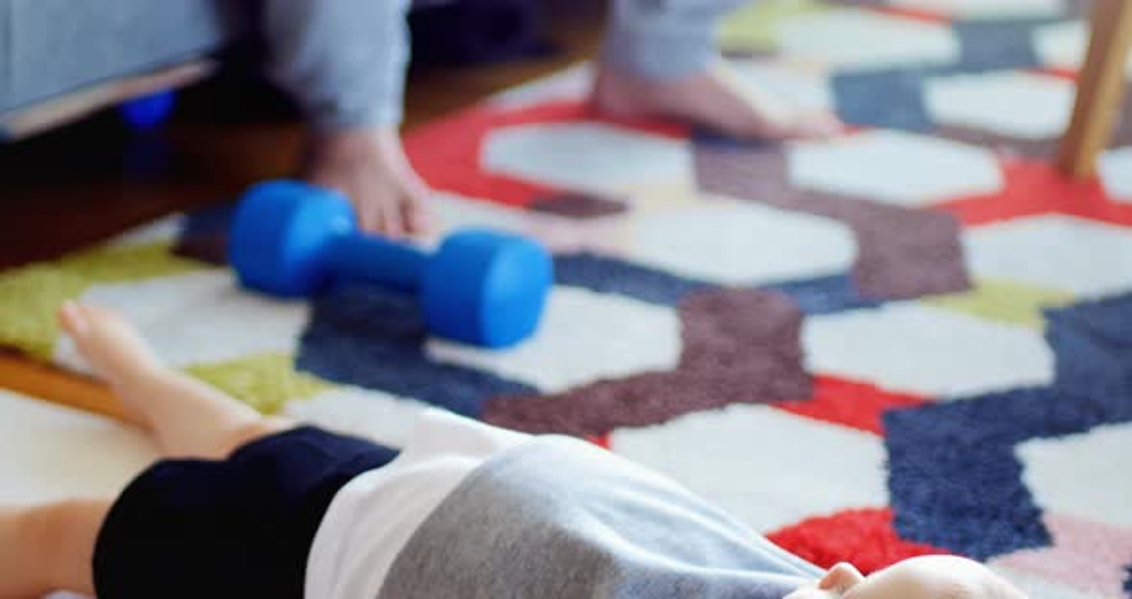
### What is the maximum extent of the blue dumbbell?
about 0.18 m

